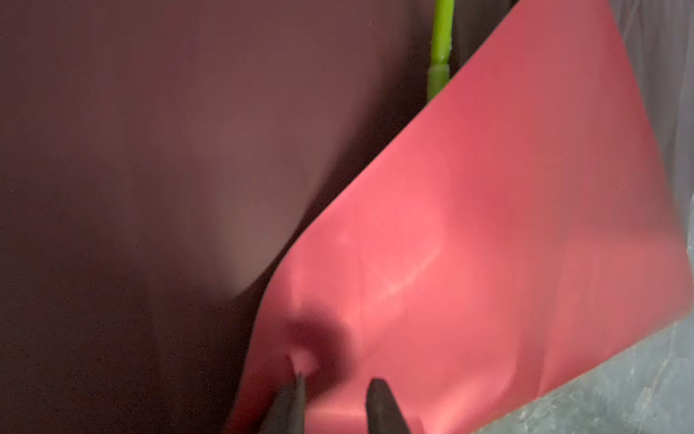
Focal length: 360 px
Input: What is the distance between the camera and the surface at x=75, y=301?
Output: 70 millimetres
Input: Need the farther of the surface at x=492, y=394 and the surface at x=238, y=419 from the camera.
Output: the surface at x=492, y=394
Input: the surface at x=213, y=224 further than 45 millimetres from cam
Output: yes
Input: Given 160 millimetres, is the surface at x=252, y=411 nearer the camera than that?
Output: yes
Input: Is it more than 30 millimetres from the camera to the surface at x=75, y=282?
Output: yes
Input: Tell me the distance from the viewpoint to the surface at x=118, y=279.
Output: 74 millimetres
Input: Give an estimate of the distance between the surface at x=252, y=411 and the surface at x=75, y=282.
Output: 51 millimetres
